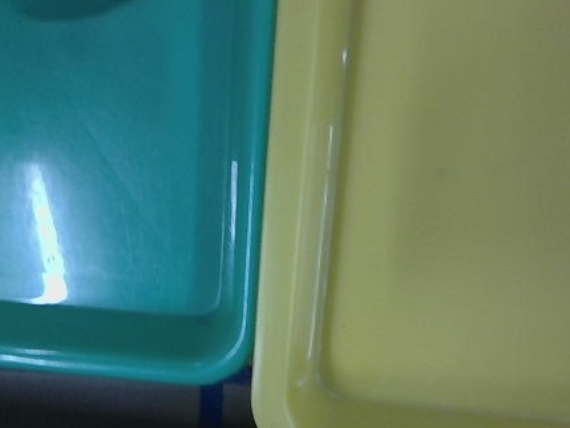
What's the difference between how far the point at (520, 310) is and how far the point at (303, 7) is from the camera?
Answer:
Estimated 4.2cm.
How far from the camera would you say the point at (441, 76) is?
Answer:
23.4cm, roughly.
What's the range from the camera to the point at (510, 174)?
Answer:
Looks like 23.8cm.
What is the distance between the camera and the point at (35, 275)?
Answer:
That's 26.1cm.
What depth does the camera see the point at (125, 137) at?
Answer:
Looks like 24.7cm.
